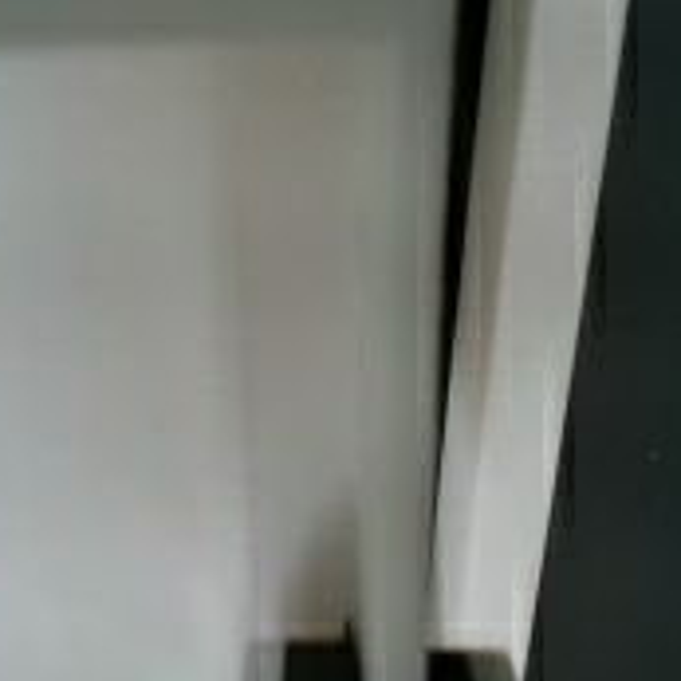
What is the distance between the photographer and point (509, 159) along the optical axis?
0.150m

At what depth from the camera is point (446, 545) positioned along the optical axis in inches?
6.77

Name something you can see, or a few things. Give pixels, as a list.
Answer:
- housing (387, 403)

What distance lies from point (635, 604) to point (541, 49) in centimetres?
12.2

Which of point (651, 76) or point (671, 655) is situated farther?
point (671, 655)

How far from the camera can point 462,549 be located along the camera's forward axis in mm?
172

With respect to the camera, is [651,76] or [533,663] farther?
[533,663]

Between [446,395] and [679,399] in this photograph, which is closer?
[446,395]

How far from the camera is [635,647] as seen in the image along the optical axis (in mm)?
213

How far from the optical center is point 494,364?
0.523 ft

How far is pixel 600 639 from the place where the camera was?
0.211m

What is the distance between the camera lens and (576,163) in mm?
145

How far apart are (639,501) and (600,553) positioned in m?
0.015

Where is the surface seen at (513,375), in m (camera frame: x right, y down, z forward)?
(0.044, 0.005, 0.159)

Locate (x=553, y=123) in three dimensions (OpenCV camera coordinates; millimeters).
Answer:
(49, -28, 144)

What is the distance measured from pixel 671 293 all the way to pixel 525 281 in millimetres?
59

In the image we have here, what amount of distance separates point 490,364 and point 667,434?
72 millimetres

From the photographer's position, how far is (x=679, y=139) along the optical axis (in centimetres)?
17.3
